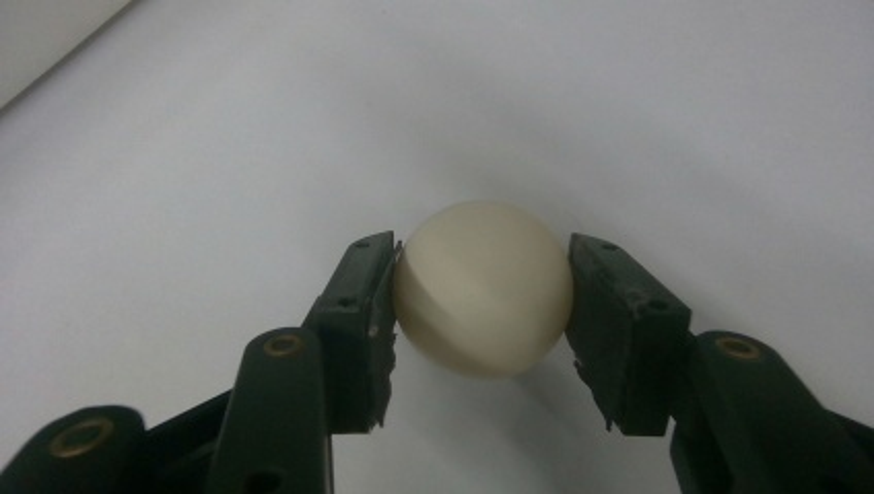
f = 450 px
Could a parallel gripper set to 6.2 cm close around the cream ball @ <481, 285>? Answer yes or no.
yes
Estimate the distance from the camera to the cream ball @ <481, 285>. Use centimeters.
about 8.9 cm
